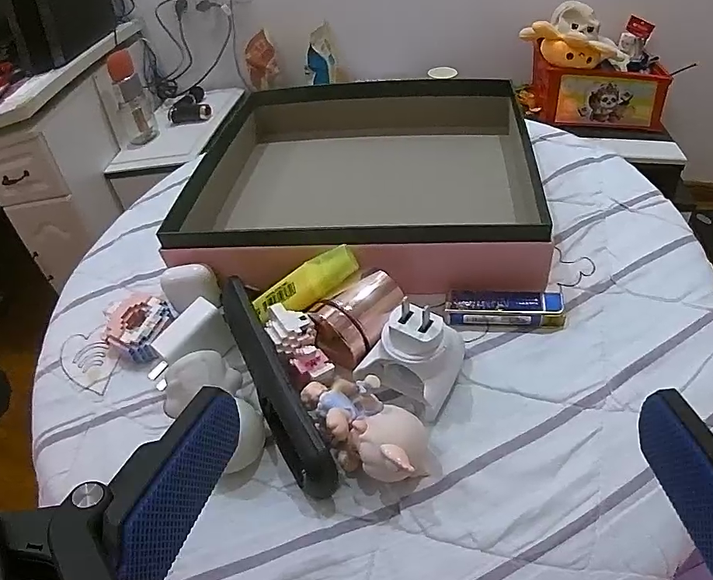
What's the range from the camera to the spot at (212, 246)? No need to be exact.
0.33 m
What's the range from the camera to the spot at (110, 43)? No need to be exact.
1.08 m
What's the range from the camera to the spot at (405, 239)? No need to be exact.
0.31 m
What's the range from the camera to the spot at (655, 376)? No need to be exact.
0.26 m
